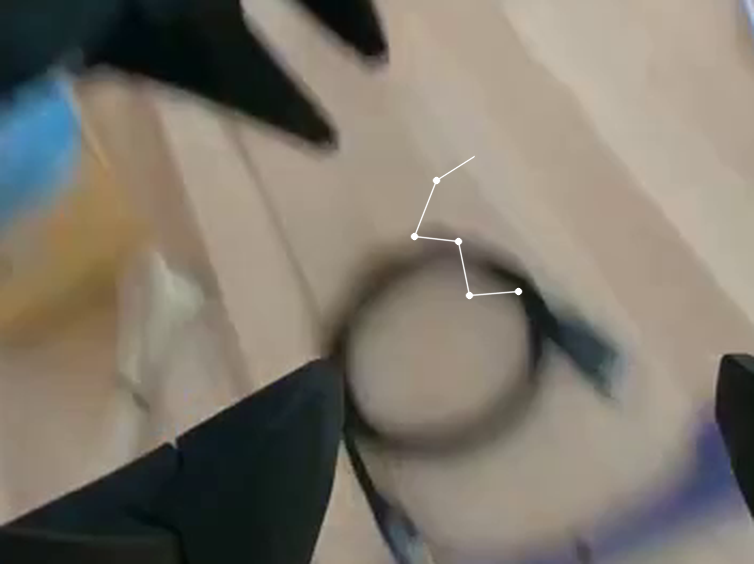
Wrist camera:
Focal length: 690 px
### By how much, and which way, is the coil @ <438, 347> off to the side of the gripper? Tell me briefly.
I'd say 0.9 inches to the left.

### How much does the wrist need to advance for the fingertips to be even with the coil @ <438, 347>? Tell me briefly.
Estimated 8.8 inches.

